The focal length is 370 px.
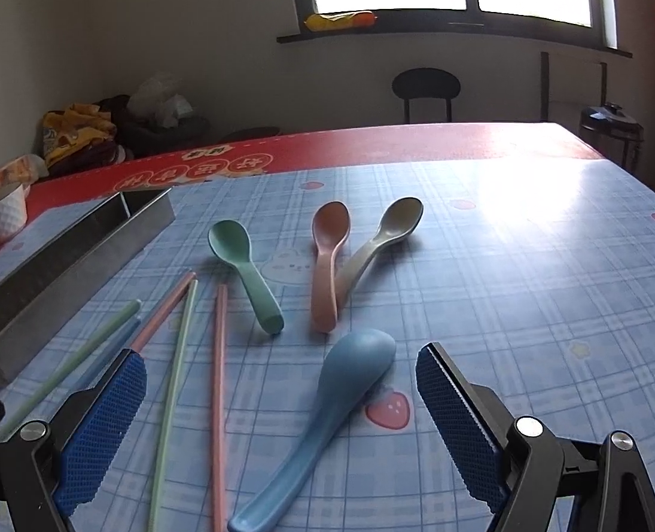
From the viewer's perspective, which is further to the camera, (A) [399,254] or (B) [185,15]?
(B) [185,15]

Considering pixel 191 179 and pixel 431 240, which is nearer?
pixel 431 240

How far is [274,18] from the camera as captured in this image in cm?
110.7

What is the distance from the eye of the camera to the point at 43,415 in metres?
0.183

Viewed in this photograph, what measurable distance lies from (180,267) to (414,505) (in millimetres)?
276

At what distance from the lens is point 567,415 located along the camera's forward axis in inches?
6.37

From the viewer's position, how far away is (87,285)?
0.286m

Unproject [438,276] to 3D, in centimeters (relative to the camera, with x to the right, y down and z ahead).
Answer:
(8.5, 0.8, 27.6)

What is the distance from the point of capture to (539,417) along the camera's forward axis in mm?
166

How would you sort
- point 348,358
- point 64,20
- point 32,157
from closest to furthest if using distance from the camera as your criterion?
1. point 348,358
2. point 32,157
3. point 64,20

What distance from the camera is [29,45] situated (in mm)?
759

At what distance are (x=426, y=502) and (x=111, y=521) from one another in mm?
155

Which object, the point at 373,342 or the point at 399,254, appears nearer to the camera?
the point at 373,342

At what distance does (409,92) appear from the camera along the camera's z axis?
1187 millimetres

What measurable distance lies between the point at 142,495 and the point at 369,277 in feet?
0.709

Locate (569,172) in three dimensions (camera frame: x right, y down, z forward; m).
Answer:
(0.338, -0.123, 0.418)

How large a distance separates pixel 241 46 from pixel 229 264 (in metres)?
1.204

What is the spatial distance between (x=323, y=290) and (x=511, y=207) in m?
0.235

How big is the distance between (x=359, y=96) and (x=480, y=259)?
1.152 meters

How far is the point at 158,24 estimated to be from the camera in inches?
42.93

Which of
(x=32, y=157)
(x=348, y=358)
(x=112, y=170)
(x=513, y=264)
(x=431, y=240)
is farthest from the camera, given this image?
(x=32, y=157)

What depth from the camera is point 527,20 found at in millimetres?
1122

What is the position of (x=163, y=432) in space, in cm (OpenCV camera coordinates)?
(-8.8, 9.3, 17.5)
